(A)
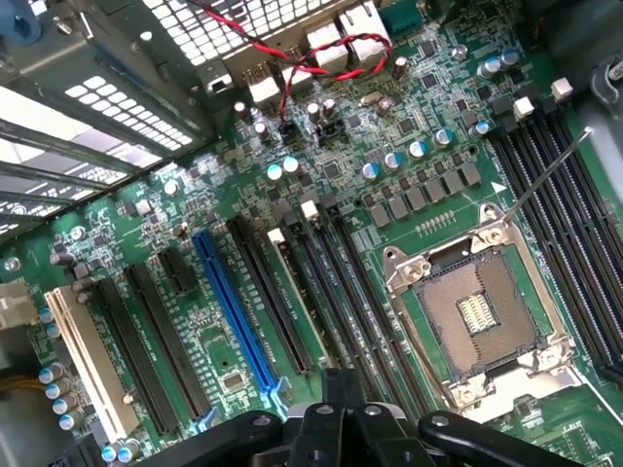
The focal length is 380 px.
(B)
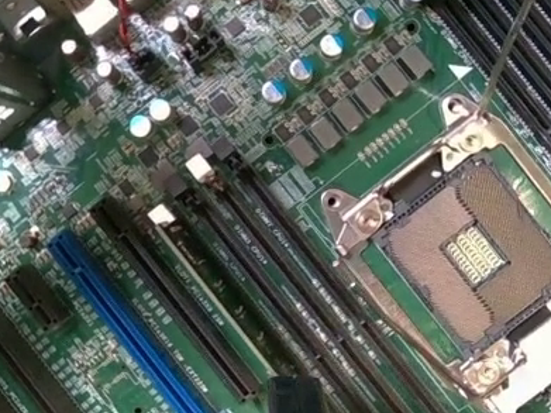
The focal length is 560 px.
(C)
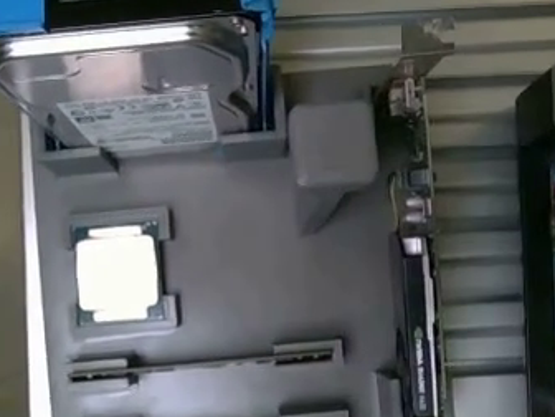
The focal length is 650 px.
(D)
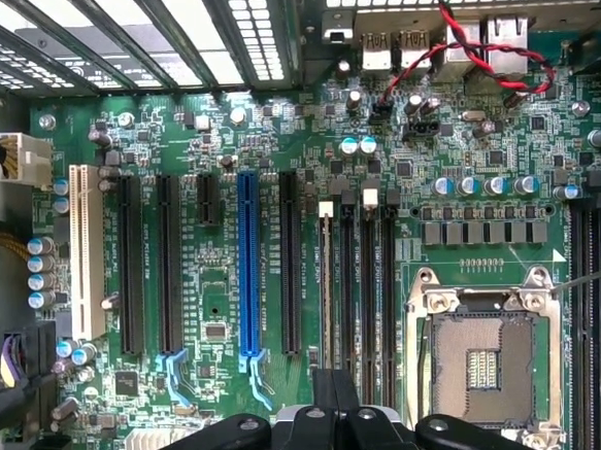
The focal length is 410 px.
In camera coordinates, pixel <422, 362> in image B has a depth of 20.9 cm.
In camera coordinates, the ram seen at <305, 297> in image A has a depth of 20.2 cm.
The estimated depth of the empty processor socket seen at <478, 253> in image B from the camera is 20.7 cm.
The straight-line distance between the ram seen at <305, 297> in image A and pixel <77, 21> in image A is 14.7 cm.
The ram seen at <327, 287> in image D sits 20.3 cm from the camera.
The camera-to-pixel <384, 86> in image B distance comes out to 20.0 cm.
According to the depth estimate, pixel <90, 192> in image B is 20.7 cm from the camera.
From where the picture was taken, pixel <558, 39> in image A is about 18.9 cm away.
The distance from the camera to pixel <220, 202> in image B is 20.4 cm.
